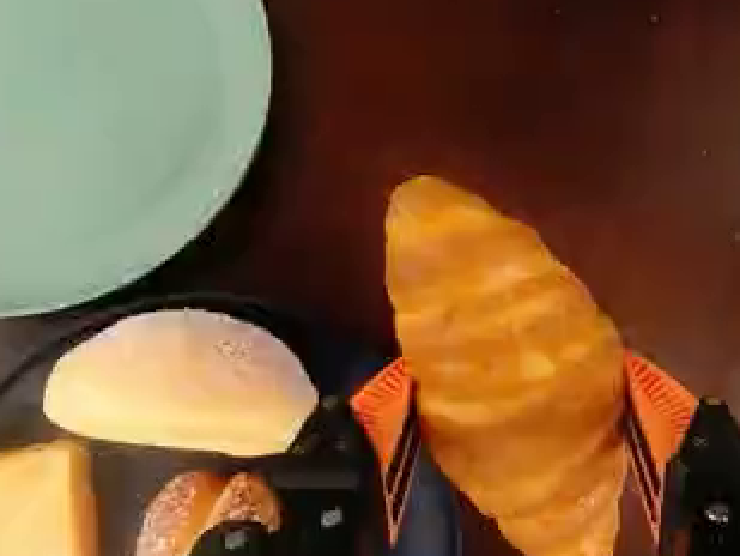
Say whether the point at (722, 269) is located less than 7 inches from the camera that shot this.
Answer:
No
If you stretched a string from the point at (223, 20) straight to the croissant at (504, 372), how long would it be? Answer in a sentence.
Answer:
Taking depth into account, the point at (223, 20) and the croissant at (504, 372) are 10.8 inches apart.
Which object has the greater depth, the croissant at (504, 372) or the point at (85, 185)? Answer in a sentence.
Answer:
Between the croissant at (504, 372) and the point at (85, 185), the object deeper in the scene is the point at (85, 185).
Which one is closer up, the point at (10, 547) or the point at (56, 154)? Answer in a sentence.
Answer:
Depth-wise, of the point at (10, 547) and the point at (56, 154), the nearer is the point at (10, 547).
